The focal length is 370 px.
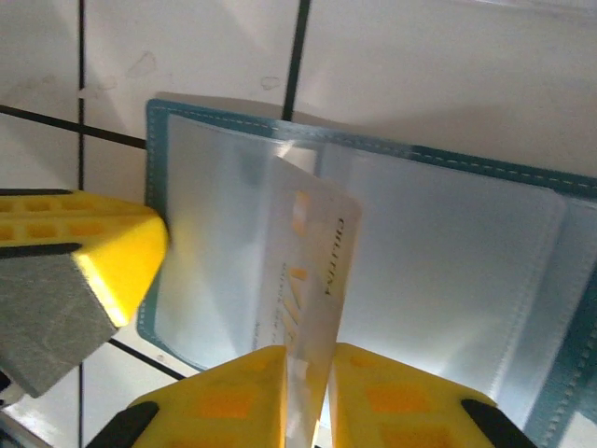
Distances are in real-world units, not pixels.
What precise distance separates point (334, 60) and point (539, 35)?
0.05 metres

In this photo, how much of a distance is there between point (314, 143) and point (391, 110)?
0.03 meters

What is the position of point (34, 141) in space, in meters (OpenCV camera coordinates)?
(-0.128, -0.042, 0.177)

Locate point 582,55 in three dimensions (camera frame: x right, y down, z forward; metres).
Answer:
(0.067, -0.041, 0.087)

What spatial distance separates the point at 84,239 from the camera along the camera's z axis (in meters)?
0.12

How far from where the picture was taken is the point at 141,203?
0.16 metres

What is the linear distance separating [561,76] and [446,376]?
8.6cm

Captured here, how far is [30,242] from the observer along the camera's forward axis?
0.11m

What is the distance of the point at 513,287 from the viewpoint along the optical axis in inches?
3.92

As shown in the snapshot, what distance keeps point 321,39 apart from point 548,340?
108mm

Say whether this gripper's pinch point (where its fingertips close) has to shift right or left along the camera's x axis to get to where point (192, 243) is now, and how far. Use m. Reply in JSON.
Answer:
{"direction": "left", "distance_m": 0.042}

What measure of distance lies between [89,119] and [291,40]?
0.327 feet

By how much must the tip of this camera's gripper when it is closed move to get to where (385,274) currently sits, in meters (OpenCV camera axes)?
(0.024, -0.020, 0.016)

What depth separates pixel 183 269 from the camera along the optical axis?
14.5cm

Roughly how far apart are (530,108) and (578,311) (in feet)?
0.18

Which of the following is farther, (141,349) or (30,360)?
(141,349)

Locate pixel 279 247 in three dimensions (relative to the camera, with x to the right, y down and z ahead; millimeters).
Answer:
(-6, 6, 116)

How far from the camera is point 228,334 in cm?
14.0

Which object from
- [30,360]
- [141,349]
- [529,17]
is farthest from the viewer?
[141,349]

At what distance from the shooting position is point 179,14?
0.426ft

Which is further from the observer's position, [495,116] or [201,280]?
[201,280]

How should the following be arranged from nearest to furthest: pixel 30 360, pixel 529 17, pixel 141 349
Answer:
pixel 529 17
pixel 30 360
pixel 141 349

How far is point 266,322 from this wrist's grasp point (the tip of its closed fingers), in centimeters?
3.4

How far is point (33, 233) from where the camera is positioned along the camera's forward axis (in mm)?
116

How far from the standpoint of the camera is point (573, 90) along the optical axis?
0.09 metres

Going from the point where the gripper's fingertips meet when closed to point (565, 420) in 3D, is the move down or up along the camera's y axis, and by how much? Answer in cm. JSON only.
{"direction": "down", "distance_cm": 1.9}

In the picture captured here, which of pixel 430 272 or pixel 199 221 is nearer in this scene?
pixel 430 272
